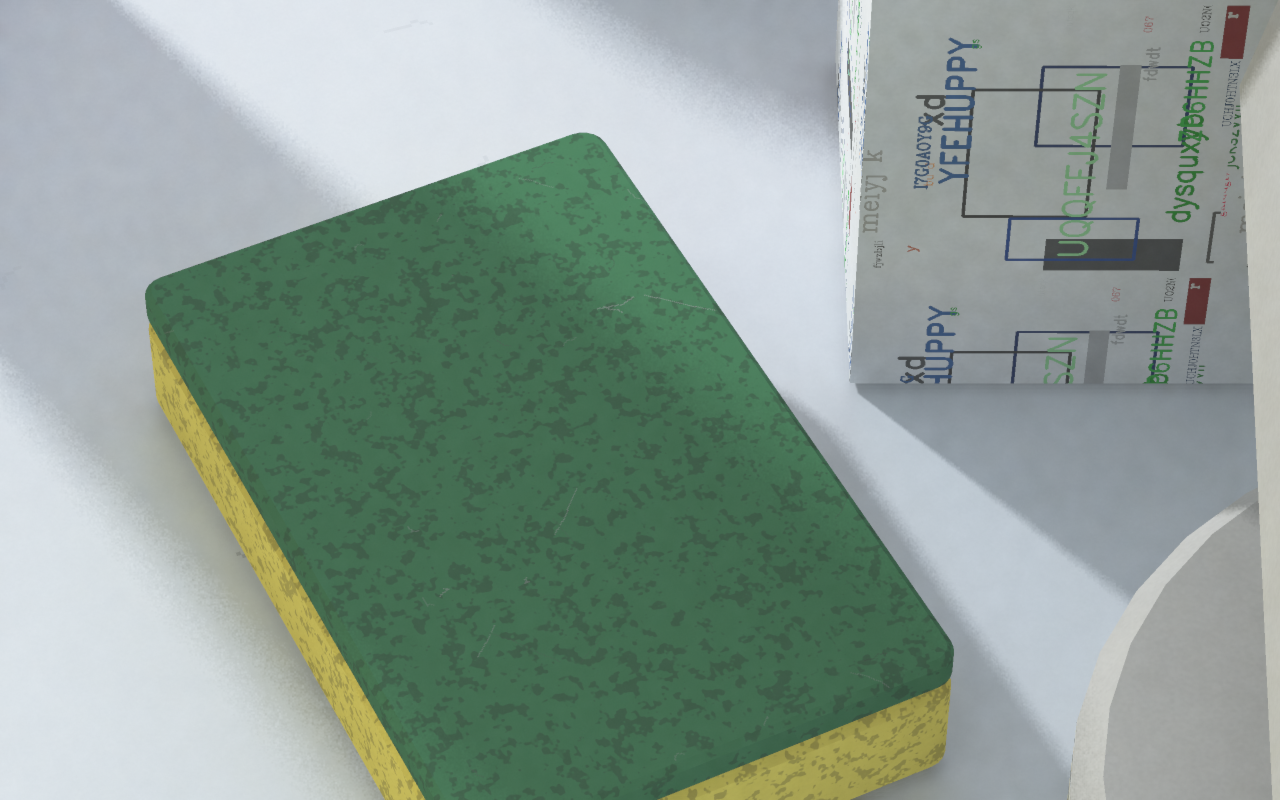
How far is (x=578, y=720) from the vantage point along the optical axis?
0.599 metres

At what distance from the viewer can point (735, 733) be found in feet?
1.959

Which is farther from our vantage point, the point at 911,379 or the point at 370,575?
the point at 911,379

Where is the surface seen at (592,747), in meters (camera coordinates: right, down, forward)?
(-0.006, 0.046, 0.596)

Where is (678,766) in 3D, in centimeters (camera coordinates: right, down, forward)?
(0.5, 4.8, 59.4)

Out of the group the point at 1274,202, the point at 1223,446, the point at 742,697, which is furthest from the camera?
the point at 1223,446

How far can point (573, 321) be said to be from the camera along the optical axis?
64.6cm

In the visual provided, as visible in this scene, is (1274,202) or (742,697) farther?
(742,697)

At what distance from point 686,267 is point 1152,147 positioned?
0.230ft

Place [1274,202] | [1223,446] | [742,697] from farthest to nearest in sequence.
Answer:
[1223,446], [742,697], [1274,202]

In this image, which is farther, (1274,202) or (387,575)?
(387,575)

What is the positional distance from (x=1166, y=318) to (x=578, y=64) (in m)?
0.112

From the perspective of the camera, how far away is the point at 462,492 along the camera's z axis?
625 mm

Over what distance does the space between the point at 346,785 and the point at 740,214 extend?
123mm

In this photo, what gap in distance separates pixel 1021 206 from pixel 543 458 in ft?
0.255

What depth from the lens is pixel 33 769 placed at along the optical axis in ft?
2.046

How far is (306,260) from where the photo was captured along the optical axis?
0.654m

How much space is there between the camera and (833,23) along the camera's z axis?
0.724 m

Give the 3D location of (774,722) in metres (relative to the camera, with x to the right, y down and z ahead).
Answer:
(0.018, 0.043, 0.598)

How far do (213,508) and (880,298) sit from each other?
10.2 cm

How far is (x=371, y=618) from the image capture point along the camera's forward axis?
24.01 inches

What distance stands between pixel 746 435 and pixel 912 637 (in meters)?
0.042

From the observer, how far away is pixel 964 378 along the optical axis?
2.198 feet
